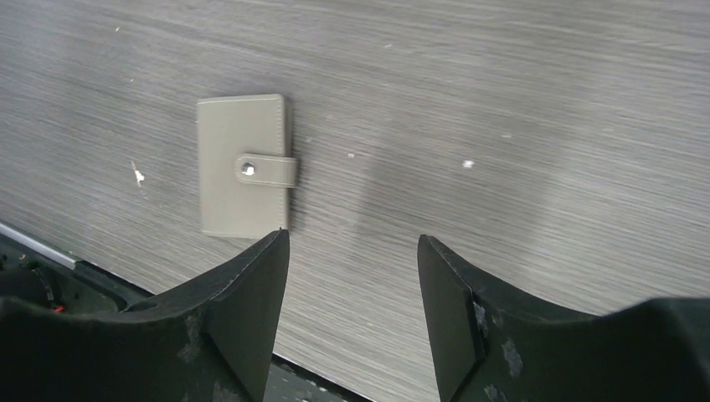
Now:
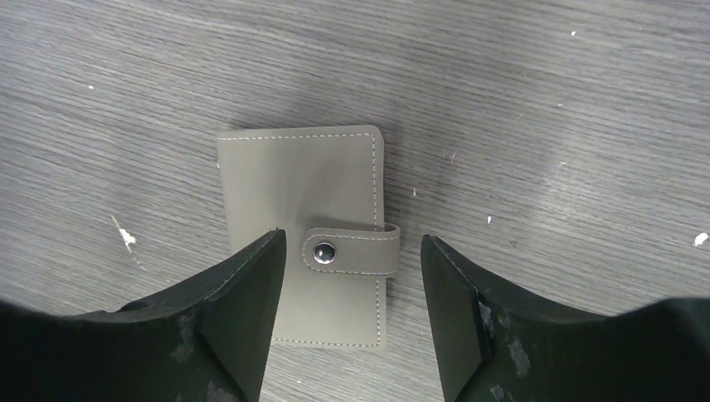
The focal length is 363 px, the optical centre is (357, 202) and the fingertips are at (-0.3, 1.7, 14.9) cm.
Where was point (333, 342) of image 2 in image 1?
[253, 234]
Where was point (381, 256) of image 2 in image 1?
[283, 172]
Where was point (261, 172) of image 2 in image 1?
[218, 122]
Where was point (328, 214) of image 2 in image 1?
[253, 146]
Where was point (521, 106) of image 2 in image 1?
[365, 86]
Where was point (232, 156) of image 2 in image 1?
[203, 113]
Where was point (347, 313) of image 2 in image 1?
[262, 213]
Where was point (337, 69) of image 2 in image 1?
[268, 67]
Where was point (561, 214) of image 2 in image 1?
[390, 151]
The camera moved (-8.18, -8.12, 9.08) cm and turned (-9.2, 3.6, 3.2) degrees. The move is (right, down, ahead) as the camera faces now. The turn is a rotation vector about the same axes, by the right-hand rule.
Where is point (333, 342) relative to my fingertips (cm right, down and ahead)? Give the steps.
Same point in image 1: (253, 234)
Lens distortion: small
Without the rotation = (253, 234) rotated by (9.2, -3.6, -3.2) degrees = (228, 182)
Shift in y = 182 - 342 = -160 px
Pixels from centre = 182 - 202 = -20 px
Depth = (focal length × move down - pixels from centre × move ahead) / shift = (363 × (-8.12) - (-20) × 9.08) / (-160) = (-2947.56 - (-181.6)) / (-160) = -2765.96 / (-160) = 17.3 cm
Right of the camera = (x - centre x) × depth / focal length = (333 - 357) × 17.3 / 363 = -1.1 cm
Down from the camera = (y - centre y) × depth / focal length = (342 - 202) × 17.3 / 363 = 6.7 cm
From the fingertips = (right, down, depth) - fingertips = (-1.1, 6.7, 17.3) - (-0.3, 1.7, 14.9) = (-0.8, 5.0, 2.4) cm
Between the fingers? no
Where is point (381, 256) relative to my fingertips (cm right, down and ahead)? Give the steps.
Same point in image 1: (283, 172)
Lens distortion: small
Without the rotation = (283, 172) rotated by (9.2, -3.6, -3.2) degrees = (253, 116)
Shift in y = 116 - 256 = -140 px
Pixels from centre = 116 - 202 = -86 px
Depth = (focal length × move down - pixels from centre × move ahead) / shift = (363 × (-8.12) - (-86) × 9.08) / (-140) = (-2947.56 - (-780.88)) / (-140) = -2166.68 / (-140) = 15.5 cm
Right of the camera = (x - centre x) × depth / focal length = (381 - 357) × 15.5 / 363 = 1.0 cm
Down from the camera = (y - centre y) × depth / focal length = (256 - 202) × 15.5 / 363 = 2.3 cm
From the fingertips = (right, down, depth) - fingertips = (1.0, 2.3, 15.5) - (-0.3, 1.7, 14.9) = (1.3, 0.6, 0.6) cm
Between the fingers? yes
